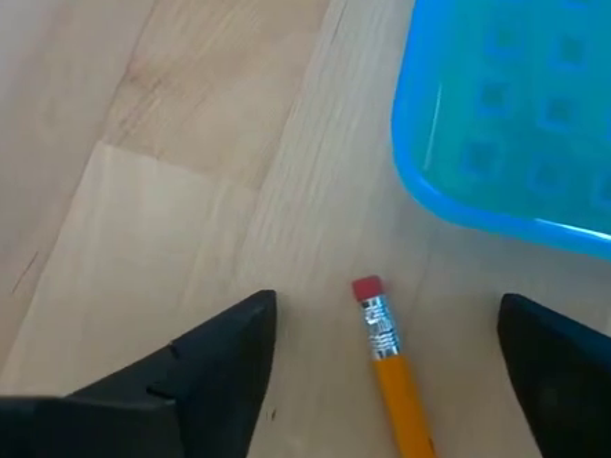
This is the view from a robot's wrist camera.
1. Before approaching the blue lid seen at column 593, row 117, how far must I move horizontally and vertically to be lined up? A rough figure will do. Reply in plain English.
Move 50 millimetres to the right and 46 millimetres up to align with the blue lid seen at column 593, row 117.
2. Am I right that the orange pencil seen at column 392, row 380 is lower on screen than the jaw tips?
Yes.
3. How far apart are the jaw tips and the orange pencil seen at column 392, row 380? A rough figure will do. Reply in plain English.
Distance is 15 millimetres.
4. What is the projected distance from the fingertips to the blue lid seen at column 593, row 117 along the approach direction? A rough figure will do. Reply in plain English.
Approx. 16 millimetres.
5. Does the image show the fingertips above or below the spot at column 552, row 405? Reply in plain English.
The fingertips appear above the spot at column 552, row 405 in the image.
